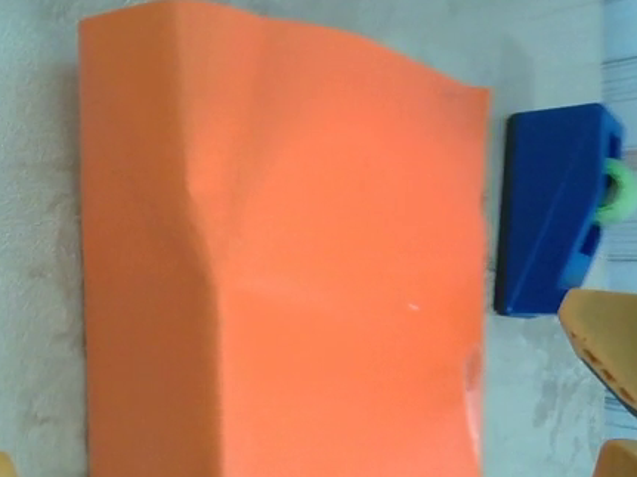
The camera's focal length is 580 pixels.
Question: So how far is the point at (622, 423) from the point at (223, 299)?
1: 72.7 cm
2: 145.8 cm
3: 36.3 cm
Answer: 1

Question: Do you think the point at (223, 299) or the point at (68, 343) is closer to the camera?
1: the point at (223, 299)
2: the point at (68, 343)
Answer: 1

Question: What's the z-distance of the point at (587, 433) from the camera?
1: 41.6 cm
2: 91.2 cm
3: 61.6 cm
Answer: 3

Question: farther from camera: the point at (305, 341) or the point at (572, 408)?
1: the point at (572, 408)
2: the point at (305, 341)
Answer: 1

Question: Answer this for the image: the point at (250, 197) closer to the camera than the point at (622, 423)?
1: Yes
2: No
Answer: 1

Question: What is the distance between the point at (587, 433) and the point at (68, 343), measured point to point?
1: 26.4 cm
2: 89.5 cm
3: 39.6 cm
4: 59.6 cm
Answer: 4

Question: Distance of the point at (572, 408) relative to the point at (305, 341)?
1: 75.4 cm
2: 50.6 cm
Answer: 2

